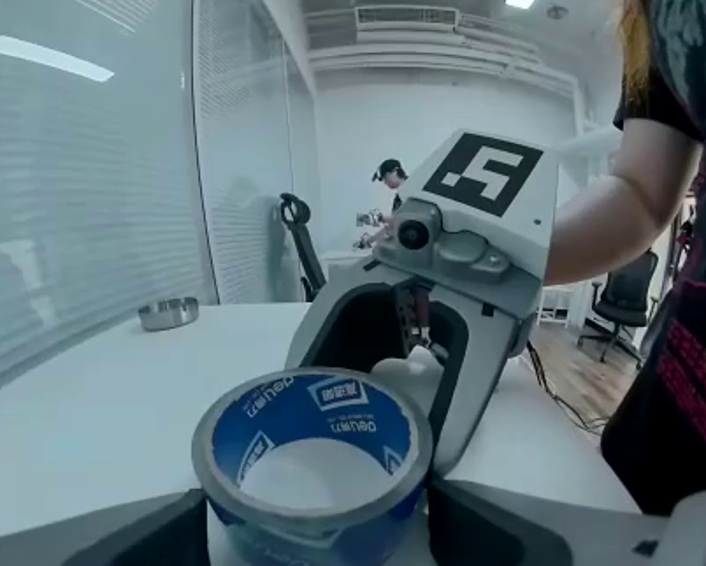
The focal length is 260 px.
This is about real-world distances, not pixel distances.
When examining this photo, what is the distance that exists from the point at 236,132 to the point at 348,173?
83.30 inches

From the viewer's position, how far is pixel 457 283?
0.149 metres

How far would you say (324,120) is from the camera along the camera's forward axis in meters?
2.894

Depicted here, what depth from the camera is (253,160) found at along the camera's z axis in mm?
1159

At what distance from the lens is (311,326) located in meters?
0.161

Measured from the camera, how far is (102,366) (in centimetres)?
22.9

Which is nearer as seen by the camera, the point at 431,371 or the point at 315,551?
the point at 315,551

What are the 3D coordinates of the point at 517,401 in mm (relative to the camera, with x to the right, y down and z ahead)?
(135, 87, 184)

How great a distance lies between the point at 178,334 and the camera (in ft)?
1.089

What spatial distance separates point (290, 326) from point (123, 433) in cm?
24.7

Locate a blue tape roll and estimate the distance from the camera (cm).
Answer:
(315, 447), 12.6 cm

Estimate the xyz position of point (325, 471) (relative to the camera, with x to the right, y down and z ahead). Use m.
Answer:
(-0.012, 0.095, 0.111)

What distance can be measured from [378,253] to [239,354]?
0.193 metres

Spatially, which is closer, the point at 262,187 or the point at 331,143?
the point at 262,187

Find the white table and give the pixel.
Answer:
(46, 415)

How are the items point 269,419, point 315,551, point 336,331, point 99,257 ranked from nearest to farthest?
point 315,551, point 269,419, point 336,331, point 99,257

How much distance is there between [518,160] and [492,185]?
0.078 feet

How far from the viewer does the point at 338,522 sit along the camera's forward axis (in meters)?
0.056

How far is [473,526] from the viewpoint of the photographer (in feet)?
0.172
